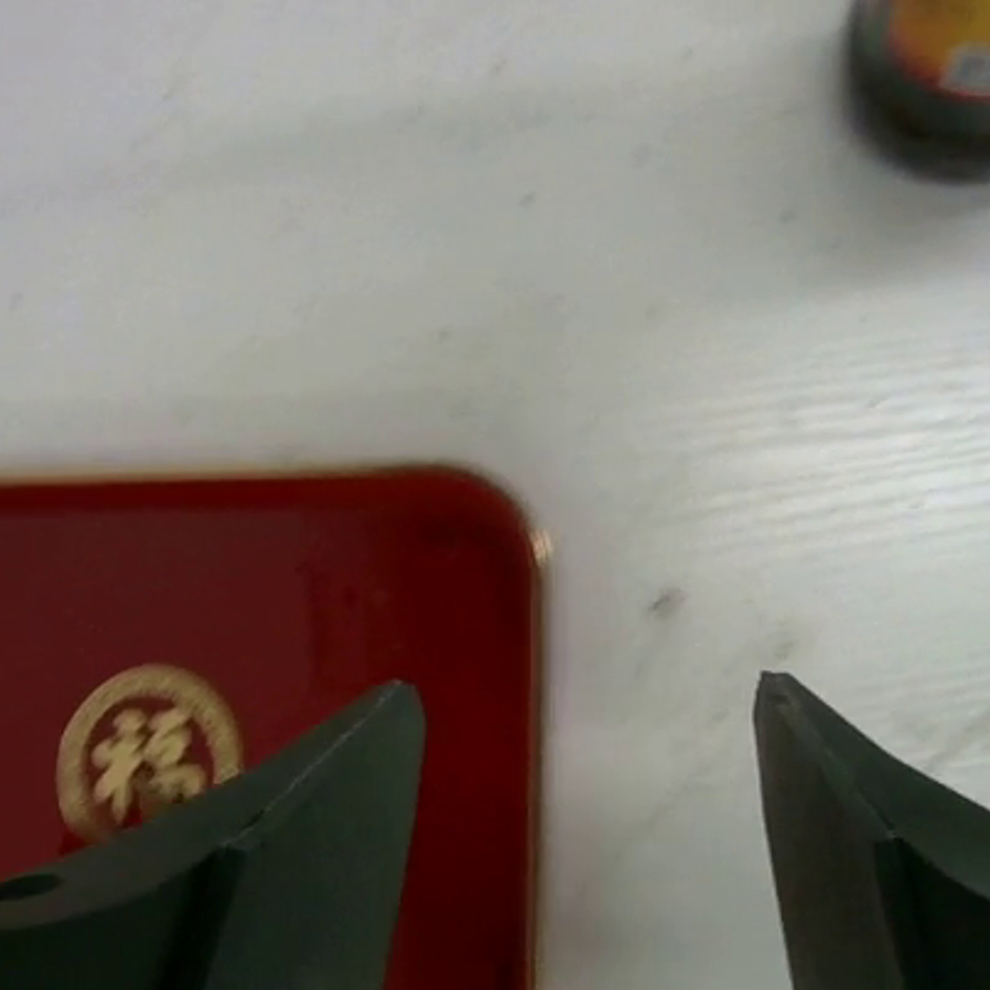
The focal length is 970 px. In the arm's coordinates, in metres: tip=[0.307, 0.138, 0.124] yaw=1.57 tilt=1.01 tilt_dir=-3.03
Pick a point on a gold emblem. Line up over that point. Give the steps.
Gold emblem: at (153, 738)
Spot straight below the gripper: (673, 699)
Offset right in the picture ≈ -0.147 m
Offset up in the picture ≈ -0.009 m
Picture right, in the arm's axes = (cos(yaw), sin(yaw)) = (cos(1.57), sin(1.57)) = (0.001, 1.000)
Picture up, in the arm's axes = (-sin(yaw), cos(yaw)) = (-1.000, 0.001)
Move = offset right × picture right + offset up × picture up = -0.147 × (0.001, 1.000) + (-0.009) × (-1.000, 0.001) = (0.009, -0.147) m
Goal = tip + move = (0.307, 0.138) + (0.009, -0.147) = (0.316, -0.009) m
Distance to move = √(0.009² + (-0.147)²) = 0.147 m
Lined up before moving (within 0.02 m)? 0.147 ≥ 0.02, so no
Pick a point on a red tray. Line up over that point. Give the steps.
Red tray: at (33, 630)
Spot straight below the gripper: (673, 699)
Offset right in the picture ≈ -0.187 m
Offset up in the picture ≈ 0.022 m
Picture right, in the arm's axes = (cos(yaw), sin(yaw)) = (cos(1.57), sin(1.57)) = (0.001, 1.000)
Picture up, in the arm's axes = (-sin(yaw), cos(yaw)) = (-1.000, 0.001)
Move = offset right × picture right + offset up × picture up = -0.187 × (0.001, 1.000) + 0.022 × (-1.000, 0.001) = (-0.022, -0.187) m
Goal = tip + move = (0.307, 0.138) + (-0.022, -0.187) = (0.285, -0.049) m
Distance to move = √((-0.022)² + (-0.187)²) = 0.188 m
Lined up before moving (within 0.02 m)? 0.188 ≥ 0.02, so no
